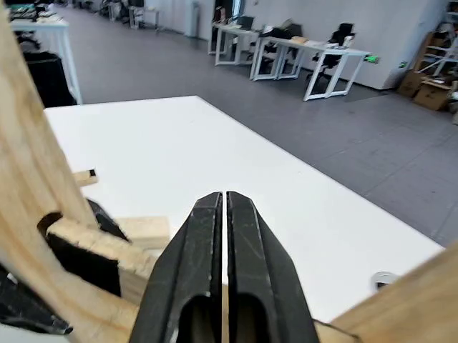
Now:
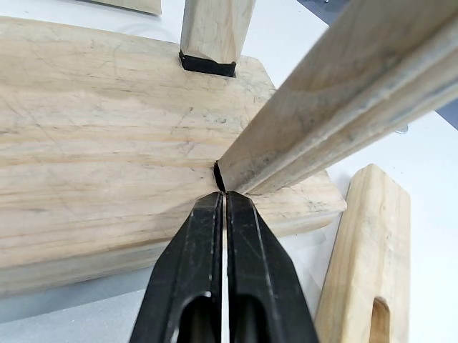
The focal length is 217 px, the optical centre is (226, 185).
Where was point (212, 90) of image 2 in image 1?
out of view
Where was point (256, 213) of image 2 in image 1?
on the gripper
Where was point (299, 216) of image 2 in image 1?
out of view
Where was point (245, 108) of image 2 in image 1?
out of view
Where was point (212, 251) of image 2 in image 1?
on the gripper
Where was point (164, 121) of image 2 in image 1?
out of view
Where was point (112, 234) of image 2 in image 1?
out of view
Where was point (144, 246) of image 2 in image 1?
out of view
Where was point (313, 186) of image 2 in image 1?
out of view
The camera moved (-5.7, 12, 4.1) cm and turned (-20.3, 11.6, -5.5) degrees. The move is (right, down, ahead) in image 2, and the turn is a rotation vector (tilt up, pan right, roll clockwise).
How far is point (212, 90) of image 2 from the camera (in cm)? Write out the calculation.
In image 1: out of view, so can't triangulate
Estimated depth ~ 14.1 cm
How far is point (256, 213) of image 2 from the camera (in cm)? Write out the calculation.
In image 1: it moves with the camera, so can't triangulate
Estimated depth ~ 7.8 cm
